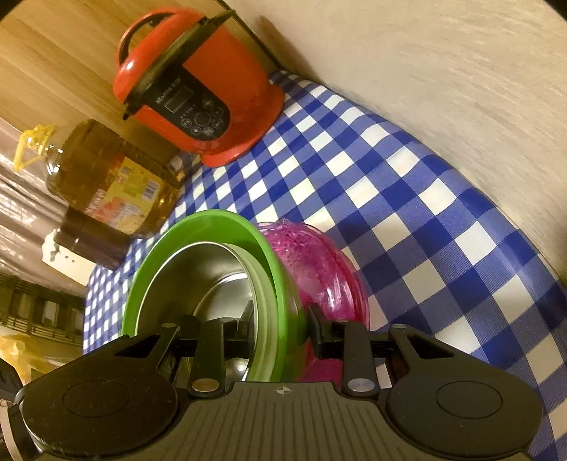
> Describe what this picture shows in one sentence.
A black gripper is in front of a stack of bowls and a pink translucent bowl on a checked tablecloth, with a red and black appliance and a large bottle behind them.
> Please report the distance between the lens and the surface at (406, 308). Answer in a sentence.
The depth of the surface at (406, 308) is 19.3 cm.
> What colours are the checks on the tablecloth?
The tablecloth has blue and white checks.
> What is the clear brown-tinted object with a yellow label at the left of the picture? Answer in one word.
Bottle
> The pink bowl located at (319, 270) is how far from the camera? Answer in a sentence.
In camera coordinates, the pink bowl located at (319, 270) has a depth of 19.3 cm.
